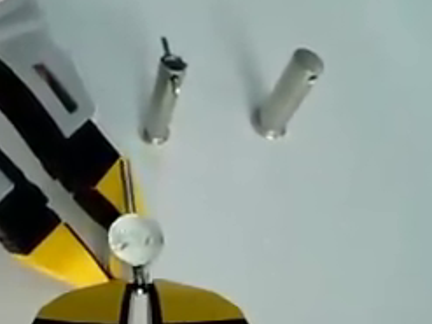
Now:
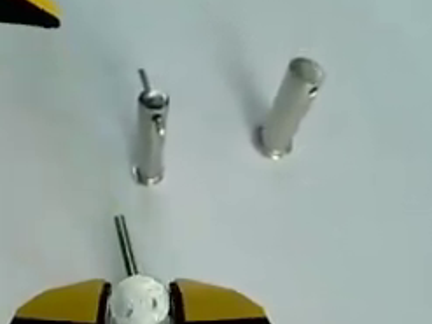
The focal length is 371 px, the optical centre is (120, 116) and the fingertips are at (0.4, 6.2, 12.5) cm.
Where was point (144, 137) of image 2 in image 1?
[157, 96]
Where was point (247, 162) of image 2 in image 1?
[244, 137]
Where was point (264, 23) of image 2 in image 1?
[272, 18]
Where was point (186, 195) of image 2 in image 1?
[186, 157]
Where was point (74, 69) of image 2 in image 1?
[96, 29]
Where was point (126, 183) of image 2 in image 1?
[133, 137]
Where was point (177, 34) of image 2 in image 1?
[194, 14]
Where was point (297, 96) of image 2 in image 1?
[297, 82]
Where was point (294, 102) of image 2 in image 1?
[294, 86]
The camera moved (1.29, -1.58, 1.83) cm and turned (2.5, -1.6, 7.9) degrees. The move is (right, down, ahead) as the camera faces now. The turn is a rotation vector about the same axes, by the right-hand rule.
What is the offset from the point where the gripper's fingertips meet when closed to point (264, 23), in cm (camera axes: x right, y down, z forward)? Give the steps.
Match in image 1: (272, 18)
Lens distortion: too large to triangulate
Depth ~ 29.3 cm
Right of the camera ~ 12.3 cm
Down from the camera ~ -8.0 cm
From the fingertips = (right, down, depth) - fingertips = (12.3, -8.0, 29.3) - (0.4, 6.2, 12.5) = (11.9, -14.2, 16.8) cm
Between the fingers? no
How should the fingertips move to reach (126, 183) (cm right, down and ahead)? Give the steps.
Match in image 1: (133, 137)
Lens distortion: small
Without the rotation = (133, 137) rotated by (-2.5, 1.6, -7.9) degrees = (147, 151)
Parallax in y = 151 - 183 = -32 px
Pixels from centre = 151 - 116 = 35 px
Depth = (focal length * move down - pixels from centre * move ahead) / parallax = (371 * (-1.58) - 35 * 1.83) / (-32) = (-586.18 - 64.05) / (-32) = -650.23 / (-32) = 20.3 cm
Right of the camera = (x - centre x) * depth / focal length = (126 - 120) * 20.3 / 371 = 0.3 cm
Down from the camera = (y - centre y) * depth / focal length = (183 - 116) * 20.3 / 371 = 3.7 cm
From the fingertips = (right, down, depth) - fingertips = (0.3, 3.7, 20.3) - (0.4, 6.2, 12.5) = (-0.1, -2.5, 7.8) cm
Between the fingers? no
